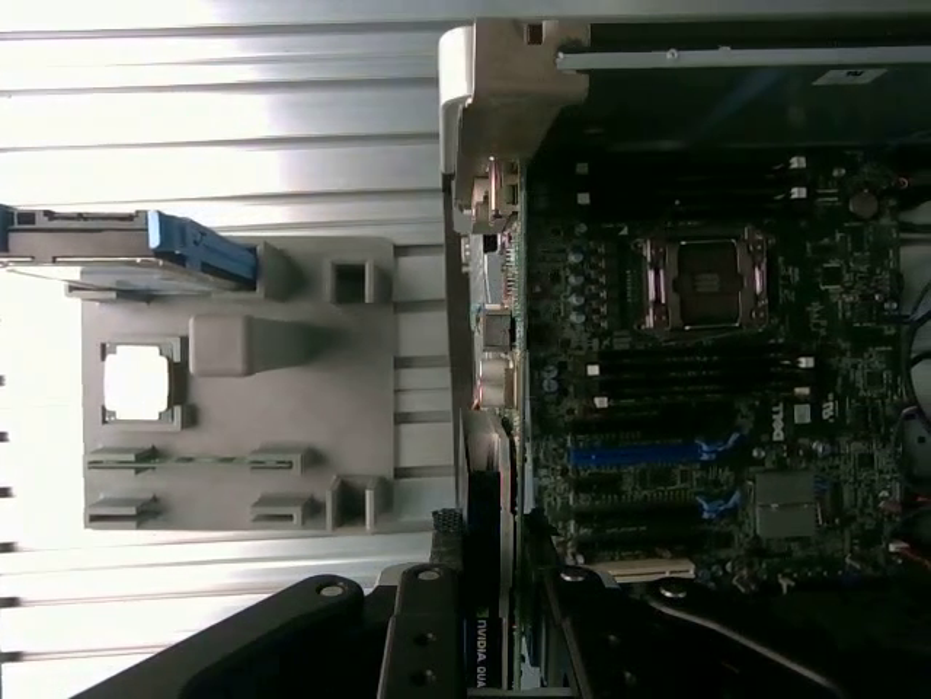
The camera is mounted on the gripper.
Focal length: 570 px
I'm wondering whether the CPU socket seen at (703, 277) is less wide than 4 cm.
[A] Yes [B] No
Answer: [B]
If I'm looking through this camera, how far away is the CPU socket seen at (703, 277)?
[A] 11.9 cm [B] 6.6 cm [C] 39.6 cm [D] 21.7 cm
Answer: [C]
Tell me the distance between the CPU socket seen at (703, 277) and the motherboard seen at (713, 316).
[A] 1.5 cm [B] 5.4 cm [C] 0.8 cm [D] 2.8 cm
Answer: [D]
